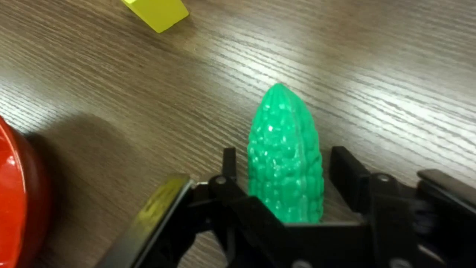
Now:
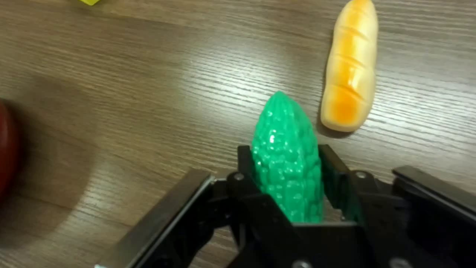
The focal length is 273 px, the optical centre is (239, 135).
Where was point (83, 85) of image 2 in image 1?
[136, 138]
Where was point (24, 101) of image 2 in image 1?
[61, 140]
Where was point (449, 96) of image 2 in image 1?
out of view
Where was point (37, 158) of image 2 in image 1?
[70, 218]
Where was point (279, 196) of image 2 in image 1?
moved
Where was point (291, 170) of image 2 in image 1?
moved
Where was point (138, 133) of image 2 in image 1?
hidden
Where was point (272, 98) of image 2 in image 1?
moved
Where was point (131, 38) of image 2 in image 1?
[207, 89]
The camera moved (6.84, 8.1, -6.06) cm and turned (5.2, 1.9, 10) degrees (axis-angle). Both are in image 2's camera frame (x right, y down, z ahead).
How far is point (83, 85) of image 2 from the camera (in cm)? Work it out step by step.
Match in image 1: (136, 138)
Lens distortion: small
Corrected for the turn = (136, 138) rotated by (-5.2, -1.9, -10) degrees = (129, 182)
Parallax in y = 182 - 85 = 97 px
Pixels from centre = 182 - 135 = 47 px
Depth = (focal length × move down - pixels from centre × move ahead) / parallax = (273 × 8.1 - 47 × (-6.06)) / 97 = (2211.3 - (-284.82)) / 97 = 2496.12 / 97 = 25.7 cm
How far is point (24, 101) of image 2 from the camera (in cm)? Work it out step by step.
Match in image 1: (61, 140)
Lens distortion: small
Corrected for the turn = (61, 140) rotated by (-5.2, -1.9, -10) degrees = (52, 198)
Parallax in y = 198 - 101 = 97 px
Pixels from centre = 198 - 135 = 63 px
Depth = (focal length × move down - pixels from centre × move ahead) / parallax = (273 × 8.1 - 63 × (-6.06)) / 97 = (2211.3 - (-381.78)) / 97 = 2593.08 / 97 = 26.7 cm
